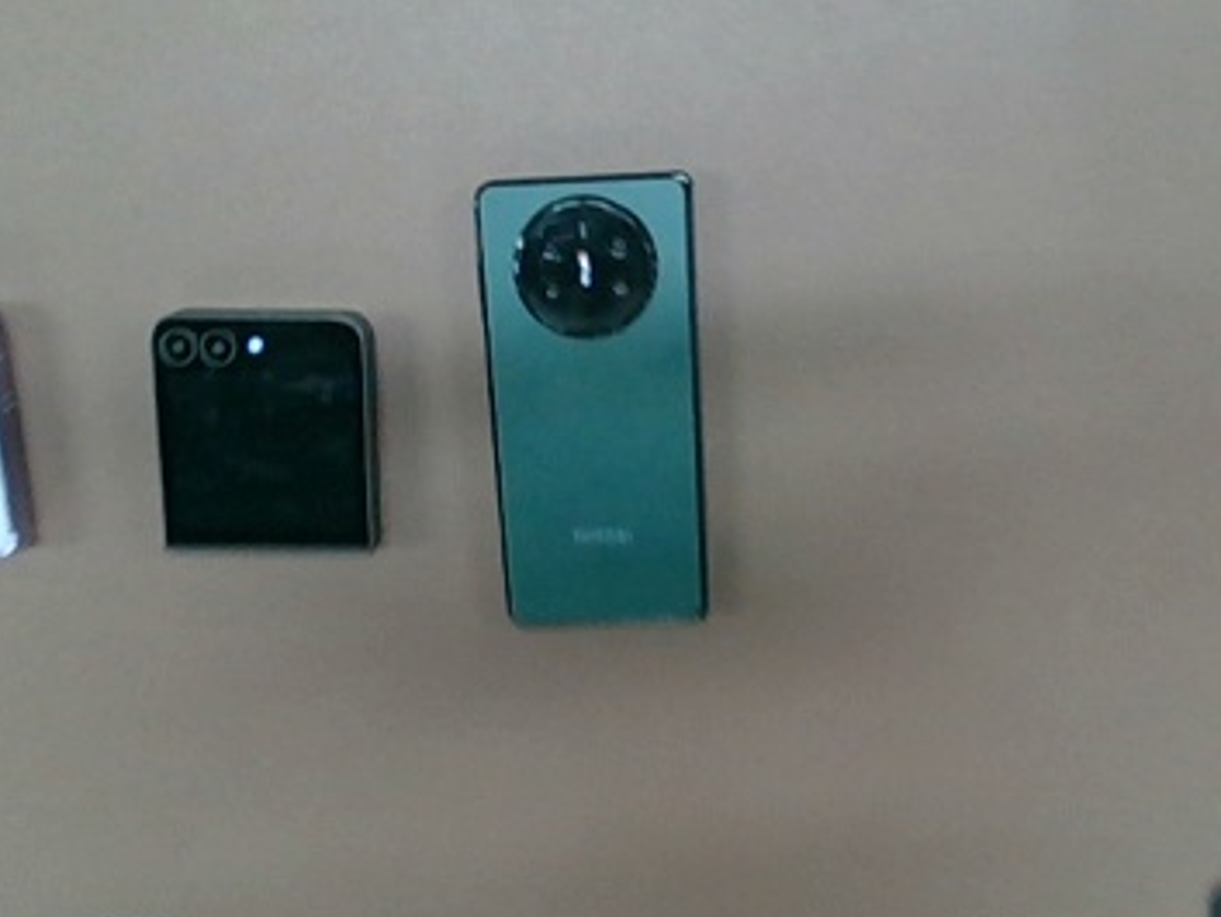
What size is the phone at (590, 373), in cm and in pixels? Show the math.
Actual span ≈ 15.4 cm
Endpoints: (581, 176), (602, 622)
Span in pixels = √((602 - 581)² + (622 - 176)²) = 446 px
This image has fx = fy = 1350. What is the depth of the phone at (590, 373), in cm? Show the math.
Distance from the camera = focal length · actual span / span in pixels = 1350 · 15.4 / 446 = 46.6 cm
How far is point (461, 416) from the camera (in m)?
0.470
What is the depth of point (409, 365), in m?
0.465
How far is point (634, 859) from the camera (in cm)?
51.3
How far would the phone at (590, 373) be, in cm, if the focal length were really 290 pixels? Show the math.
Distance from the camera = focal length · actual span / span in pixels = 290 · 15.4 / 446 = 10.0 cm
